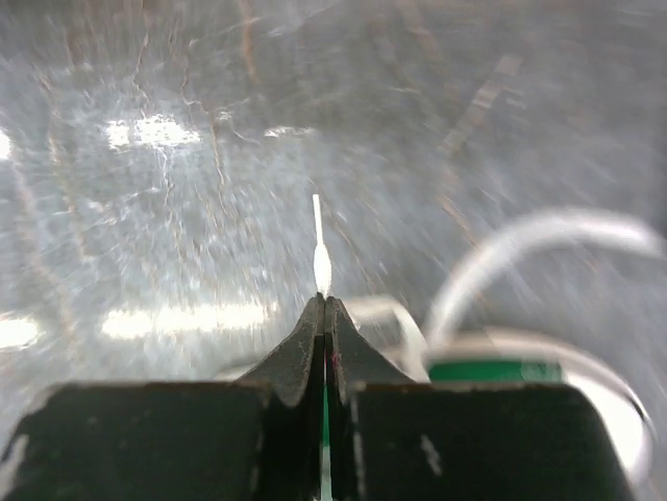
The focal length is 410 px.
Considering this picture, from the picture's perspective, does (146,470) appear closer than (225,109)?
Yes

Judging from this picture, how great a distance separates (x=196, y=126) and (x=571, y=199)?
0.225 m

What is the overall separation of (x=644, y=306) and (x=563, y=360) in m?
0.075

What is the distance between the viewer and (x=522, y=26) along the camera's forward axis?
0.755 feet

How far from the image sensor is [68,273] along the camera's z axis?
24.2 centimetres

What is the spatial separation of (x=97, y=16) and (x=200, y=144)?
9.1 cm

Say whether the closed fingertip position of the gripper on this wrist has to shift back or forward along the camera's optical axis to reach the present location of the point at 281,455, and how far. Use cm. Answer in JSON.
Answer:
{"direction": "back", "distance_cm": 10.3}

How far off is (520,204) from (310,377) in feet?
0.675

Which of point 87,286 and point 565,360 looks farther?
point 87,286

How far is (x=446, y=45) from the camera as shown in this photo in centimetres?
23.1

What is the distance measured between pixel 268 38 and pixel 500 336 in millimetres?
217

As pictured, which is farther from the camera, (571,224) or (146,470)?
(571,224)

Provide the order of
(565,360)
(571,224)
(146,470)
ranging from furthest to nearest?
(571,224) > (565,360) > (146,470)

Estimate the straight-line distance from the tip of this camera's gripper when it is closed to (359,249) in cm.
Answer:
9.8

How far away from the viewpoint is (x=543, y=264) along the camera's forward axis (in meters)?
0.245

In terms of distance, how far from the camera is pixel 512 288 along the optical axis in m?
0.246

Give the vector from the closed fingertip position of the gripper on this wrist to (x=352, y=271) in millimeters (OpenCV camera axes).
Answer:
(14, -8, 95)

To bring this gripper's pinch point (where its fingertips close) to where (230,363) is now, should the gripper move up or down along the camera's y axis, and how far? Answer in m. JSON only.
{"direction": "down", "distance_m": 0.048}

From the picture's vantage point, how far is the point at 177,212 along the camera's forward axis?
0.239m

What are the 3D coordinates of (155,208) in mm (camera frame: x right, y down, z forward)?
(-104, -25, 239)

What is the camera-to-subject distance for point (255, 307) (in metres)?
0.246

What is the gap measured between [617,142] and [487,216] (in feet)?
0.288

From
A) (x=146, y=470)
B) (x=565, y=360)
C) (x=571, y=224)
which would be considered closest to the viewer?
(x=146, y=470)

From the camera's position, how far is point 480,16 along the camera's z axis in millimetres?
229

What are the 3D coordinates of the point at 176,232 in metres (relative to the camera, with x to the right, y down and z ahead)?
(-0.092, -0.011, 0.240)

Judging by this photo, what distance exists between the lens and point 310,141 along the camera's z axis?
236 millimetres

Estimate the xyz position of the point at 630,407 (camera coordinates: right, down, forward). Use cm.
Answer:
(16.1, 8.4, 21.8)
